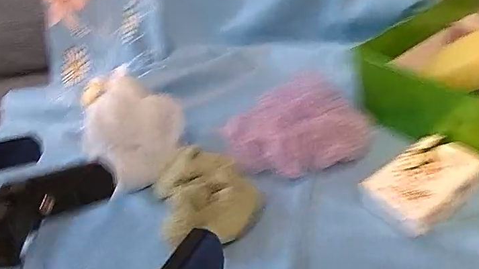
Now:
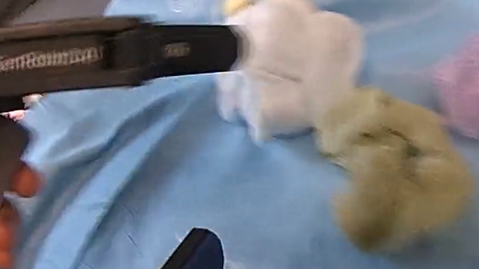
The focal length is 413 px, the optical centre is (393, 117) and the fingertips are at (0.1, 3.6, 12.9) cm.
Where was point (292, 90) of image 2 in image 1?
[136, 155]
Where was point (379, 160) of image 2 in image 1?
[189, 196]
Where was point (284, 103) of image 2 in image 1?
[133, 165]
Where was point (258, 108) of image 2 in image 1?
[117, 171]
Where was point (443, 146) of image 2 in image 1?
[233, 181]
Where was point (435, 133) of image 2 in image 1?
[227, 173]
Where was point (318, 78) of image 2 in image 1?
[152, 145]
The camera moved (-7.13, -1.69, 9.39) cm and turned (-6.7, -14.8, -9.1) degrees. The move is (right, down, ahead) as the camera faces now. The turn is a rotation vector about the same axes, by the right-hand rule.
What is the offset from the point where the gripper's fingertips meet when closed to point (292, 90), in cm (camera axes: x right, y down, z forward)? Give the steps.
Match in image 1: (136, 155)
Lens distortion: too large to triangulate
Depth by eye: about 25.2 cm
Right of the camera = (x - centre x) * depth / focal length = (292 - 393) * 25.2 / 413 = -6.2 cm
Down from the camera = (y - centre y) * depth / focal length = (90 - 117) * 25.2 / 413 = -1.6 cm
From the fingertips = (right, down, depth) - fingertips = (-6.2, -1.6, 25.2) - (0.1, 3.6, 12.9) = (-6.3, -5.2, 12.3) cm
Would closing now pinch that exact spot? no
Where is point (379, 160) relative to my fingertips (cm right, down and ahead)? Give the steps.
Match in image 1: (189, 196)
Lens distortion: too large to triangulate
Depth by eye: about 21.5 cm
Right of the camera = (x - centre x) * depth / focal length = (379 - 393) * 21.5 / 413 = -0.7 cm
Down from the camera = (y - centre y) * depth / focal length = (160 - 117) * 21.5 / 413 = 2.2 cm
From the fingertips = (right, down, depth) - fingertips = (-0.7, 2.2, 21.5) - (0.1, 3.6, 12.9) = (-0.8, -1.4, 8.6) cm
Would closing now pinch that exact spot? no
